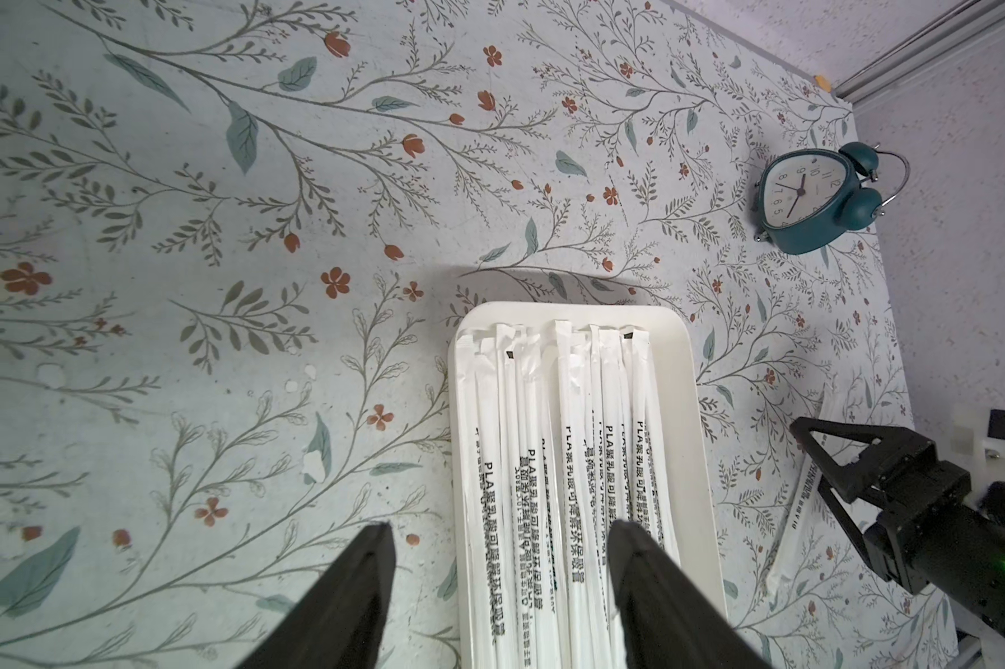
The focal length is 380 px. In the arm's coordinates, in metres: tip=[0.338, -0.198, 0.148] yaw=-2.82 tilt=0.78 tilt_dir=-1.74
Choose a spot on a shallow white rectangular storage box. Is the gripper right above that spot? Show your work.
Shallow white rectangular storage box: pixel (669, 341)
Spot straight below the gripper: (414, 467)
Offset right in the picture: about 0.184 m
Offset up in the picture: about 0.079 m
Picture right, in the arm's axes = (cos(yaw), sin(yaw)) = (cos(-2.82), sin(-2.82)) = (-0.949, -0.316)
Picture up, in the arm's axes = (-sin(yaw), cos(yaw)) = (0.316, -0.949)
Move = offset right * picture right + offset up * picture up = 0.184 * (-0.949, -0.316) + 0.079 * (0.316, -0.949) = (-0.150, -0.133) m
New position = tip + move = (0.338, -0.198) + (-0.150, -0.133) = (0.188, -0.331) m
Distance to move = sqrt((-0.150)^2 + (-0.133)^2) = 0.200 m
Lined up (within 0.02 m)? 0.200 >= 0.02, so no
